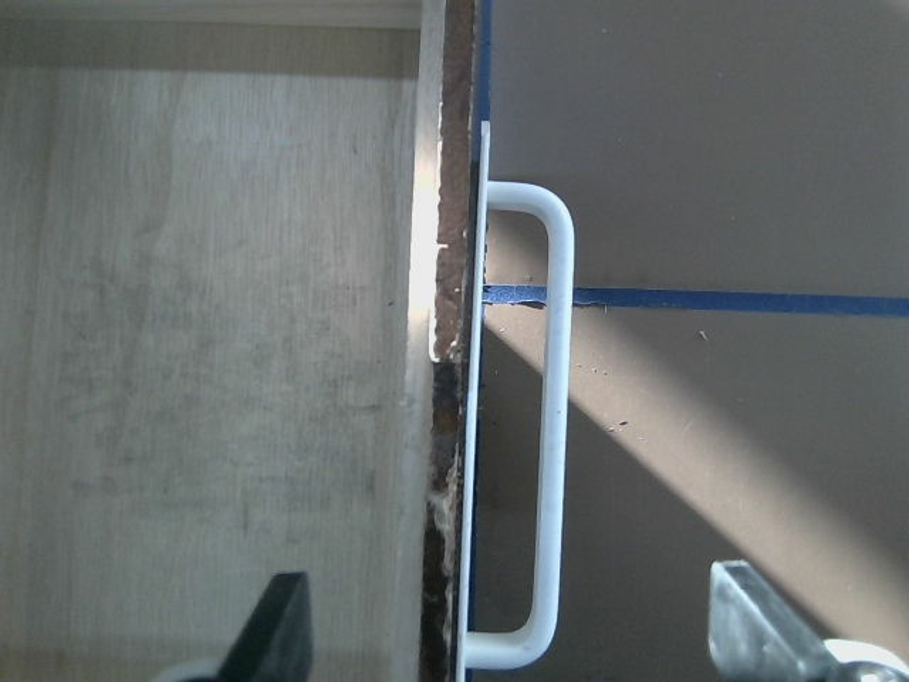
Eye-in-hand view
hand lateral shift for the white bar handle = 0.2 centimetres left
fingertips to the white bar handle along approach axis = 5.6 centimetres
vertical aim offset for the white bar handle, gripper frame = 5.1 centimetres down
